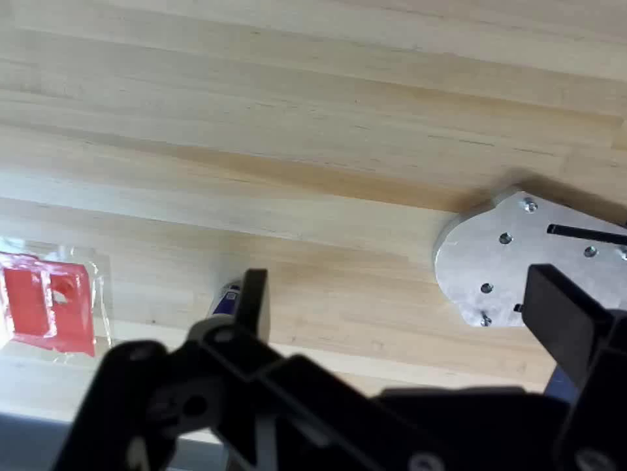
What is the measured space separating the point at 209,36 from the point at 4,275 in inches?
17.15

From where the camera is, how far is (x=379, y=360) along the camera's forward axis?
67.7 centimetres

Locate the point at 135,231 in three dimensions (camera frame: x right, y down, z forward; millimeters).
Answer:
(-226, -5, 602)

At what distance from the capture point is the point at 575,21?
46.8 cm

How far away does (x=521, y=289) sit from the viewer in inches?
23.13

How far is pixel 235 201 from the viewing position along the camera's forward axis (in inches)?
22.63

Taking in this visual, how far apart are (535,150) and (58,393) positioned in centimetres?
76.0

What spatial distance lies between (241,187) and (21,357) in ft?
1.48

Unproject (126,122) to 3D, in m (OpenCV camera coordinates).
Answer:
(-0.213, -0.129, 0.537)

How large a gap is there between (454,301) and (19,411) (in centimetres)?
70.5

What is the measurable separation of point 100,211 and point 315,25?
0.34m

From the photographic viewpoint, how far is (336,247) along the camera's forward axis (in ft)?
1.96

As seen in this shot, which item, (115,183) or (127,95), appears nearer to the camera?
(127,95)

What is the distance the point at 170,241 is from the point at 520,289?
1.443ft

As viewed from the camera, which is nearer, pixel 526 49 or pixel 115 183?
pixel 526 49

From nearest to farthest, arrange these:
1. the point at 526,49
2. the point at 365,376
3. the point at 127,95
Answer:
the point at 526,49 < the point at 127,95 < the point at 365,376

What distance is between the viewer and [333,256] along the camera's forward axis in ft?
1.98

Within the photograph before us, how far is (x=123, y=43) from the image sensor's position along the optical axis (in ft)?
1.64

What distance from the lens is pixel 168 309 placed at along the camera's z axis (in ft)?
2.15

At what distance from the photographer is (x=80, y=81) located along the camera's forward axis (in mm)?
519

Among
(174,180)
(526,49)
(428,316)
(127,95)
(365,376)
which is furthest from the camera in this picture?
(365,376)

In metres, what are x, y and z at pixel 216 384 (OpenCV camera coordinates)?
(-0.021, 0.033, 0.105)

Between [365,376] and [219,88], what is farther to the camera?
[365,376]
